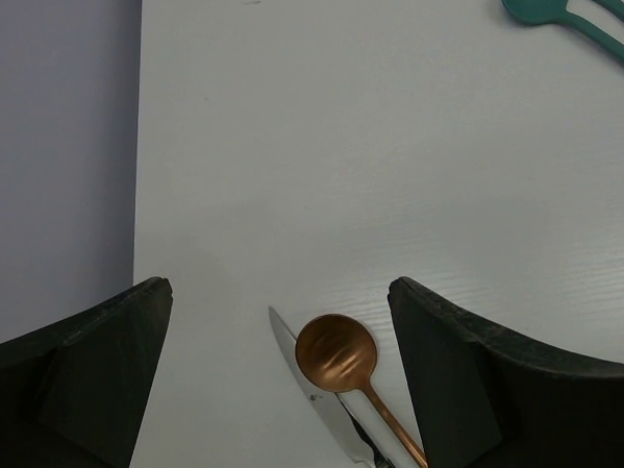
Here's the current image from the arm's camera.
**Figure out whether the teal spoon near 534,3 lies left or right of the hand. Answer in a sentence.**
Measured against the claw, the teal spoon near 534,3 lies right.

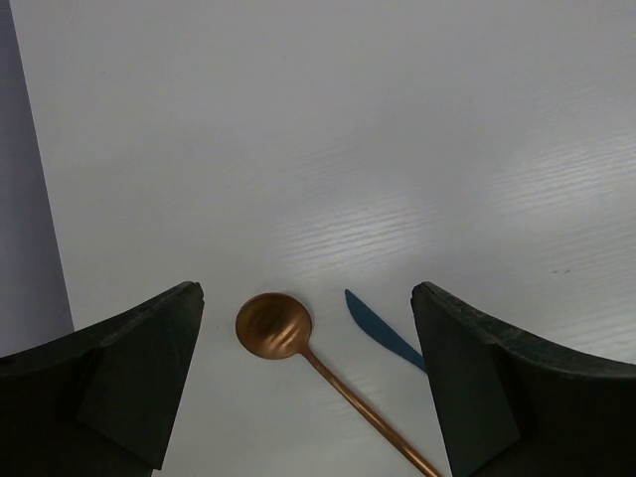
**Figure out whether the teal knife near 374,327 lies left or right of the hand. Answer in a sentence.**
Measured against the claw, the teal knife near 374,327 lies right.

